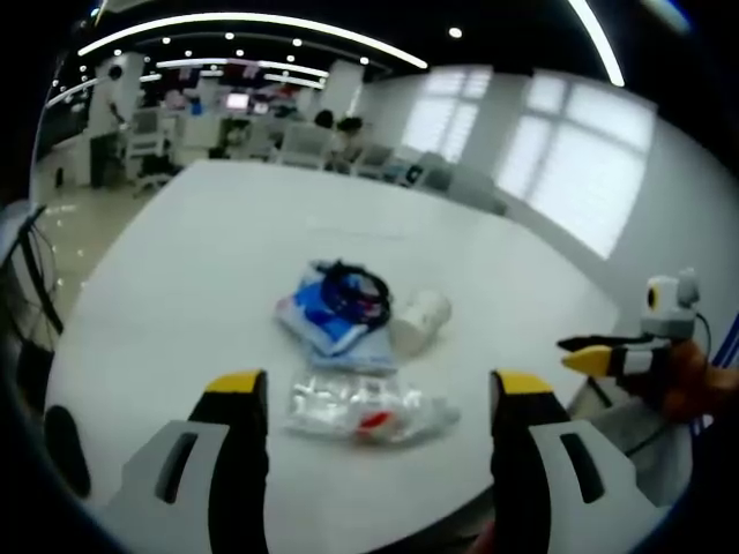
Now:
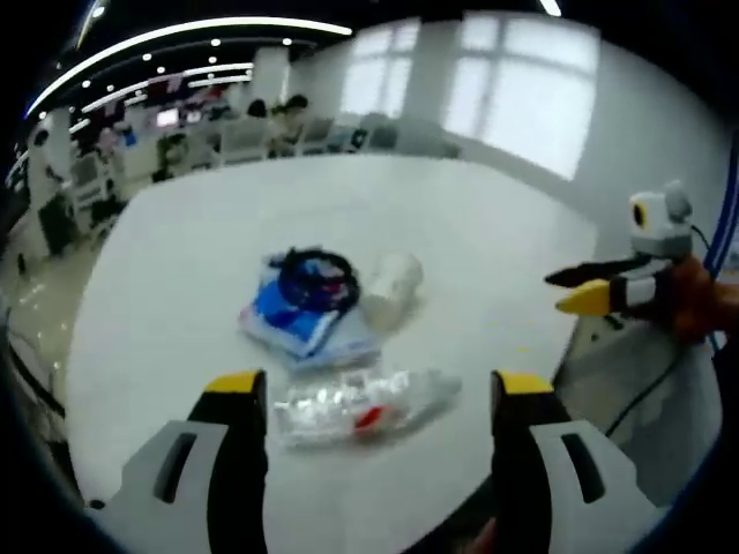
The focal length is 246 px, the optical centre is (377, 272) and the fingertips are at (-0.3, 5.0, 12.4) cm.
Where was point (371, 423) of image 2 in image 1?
[375, 426]
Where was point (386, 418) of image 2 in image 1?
[389, 426]
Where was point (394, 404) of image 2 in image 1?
[400, 414]
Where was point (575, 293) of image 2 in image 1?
[580, 354]
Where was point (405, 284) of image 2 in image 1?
[434, 320]
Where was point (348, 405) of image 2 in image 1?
[362, 405]
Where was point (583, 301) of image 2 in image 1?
[586, 362]
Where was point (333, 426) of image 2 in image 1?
[342, 420]
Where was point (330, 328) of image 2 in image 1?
[358, 338]
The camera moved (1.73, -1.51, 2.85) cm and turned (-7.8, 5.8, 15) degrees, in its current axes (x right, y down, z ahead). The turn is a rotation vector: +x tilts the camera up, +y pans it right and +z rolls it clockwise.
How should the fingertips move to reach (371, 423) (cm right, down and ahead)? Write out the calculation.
In image 1: (375, 426)
Lens distortion: large, but it mostly cancels out here
With the camera's turn undone = (375, 426) rotated by (7.8, -5.8, -15) degrees = (384, 382)
Disparity in y = 382 - 423 = -41 px
Pixels from centre = 382 - 272 = 110 px
Depth = (focal length * move down - pixels from centre * move ahead) / disparity = (246 * (-1.51) - 110 * 2.85) / (-41) = (-371.46 - 313.5) / (-41) = -684.96 / (-41) = 16.7 cm
Right of the camera: about -0.5 cm
Down from the camera: about 11.9 cm
From the fingertips = (right, down, depth) - fingertips = (-0.5, 11.9, 16.7) - (-0.3, 5.0, 12.4) = (-0.2, 6.9, 4.3) cm
Is that point where the fingertips would close? no
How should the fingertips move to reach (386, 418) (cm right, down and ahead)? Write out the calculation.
In image 1: (389, 426)
Lens distortion: large, but it mostly cancels out here
With the camera's turn undone = (389, 426) rotated by (7.8, -5.8, -15) degrees = (397, 378)
Disparity in y = 378 - 418 = -40 px
Pixels from centre = 378 - 272 = 106 px
Depth = (focal length * move down - pixels from centre * move ahead) / disparity = (246 * (-1.51) - 106 * 2.85) / (-40) = (-371.46 - 302.1) / (-40) = -673.56 / (-40) = 16.8 cm
Right of the camera: about 0.7 cm
Down from the camera: about 11.5 cm
From the fingertips = (right, down, depth) - fingertips = (0.7, 11.5, 16.8) - (-0.3, 5.0, 12.4) = (1.0, 6.5, 4.4) cm
Is that point where the fingertips would close? no
